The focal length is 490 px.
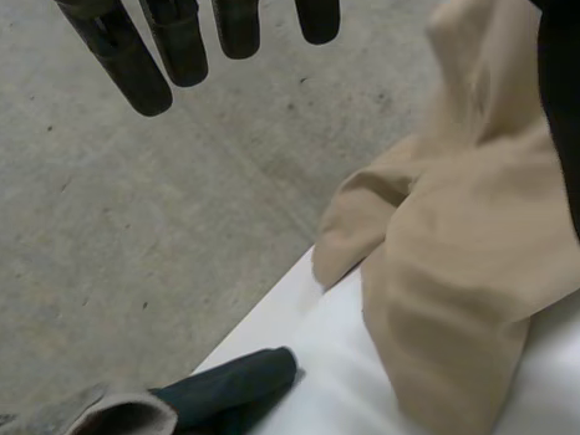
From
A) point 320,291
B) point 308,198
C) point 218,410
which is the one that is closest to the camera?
point 218,410

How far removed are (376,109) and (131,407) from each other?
532 mm

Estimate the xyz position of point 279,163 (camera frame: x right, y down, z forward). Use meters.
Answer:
(-0.013, -0.071, 0.648)

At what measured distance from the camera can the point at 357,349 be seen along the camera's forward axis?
13.32 inches

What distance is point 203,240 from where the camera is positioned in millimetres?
620

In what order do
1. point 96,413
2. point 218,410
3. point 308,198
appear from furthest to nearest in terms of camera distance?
point 308,198, point 218,410, point 96,413

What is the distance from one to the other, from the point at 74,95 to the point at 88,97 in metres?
0.02

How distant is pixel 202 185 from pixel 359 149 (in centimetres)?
22.0

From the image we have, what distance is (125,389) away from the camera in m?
0.27

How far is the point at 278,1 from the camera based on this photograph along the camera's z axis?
0.65 metres

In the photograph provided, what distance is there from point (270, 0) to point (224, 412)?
20.29 inches

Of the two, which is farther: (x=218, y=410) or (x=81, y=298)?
(x=81, y=298)

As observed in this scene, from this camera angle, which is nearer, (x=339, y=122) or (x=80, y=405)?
(x=80, y=405)

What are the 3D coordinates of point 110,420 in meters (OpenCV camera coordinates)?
(-0.097, 0.111, 0.271)

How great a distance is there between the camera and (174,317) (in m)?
0.61

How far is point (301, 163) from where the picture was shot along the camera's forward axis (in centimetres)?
65.6

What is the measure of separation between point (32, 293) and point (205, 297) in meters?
0.19

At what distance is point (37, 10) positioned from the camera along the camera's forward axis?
1.875 feet

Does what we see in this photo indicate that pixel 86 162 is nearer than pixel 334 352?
No

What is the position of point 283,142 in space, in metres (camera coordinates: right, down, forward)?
(-0.008, -0.099, 0.649)

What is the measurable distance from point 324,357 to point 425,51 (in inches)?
20.65

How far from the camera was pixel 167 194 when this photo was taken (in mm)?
609

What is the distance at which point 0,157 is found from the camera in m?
0.56
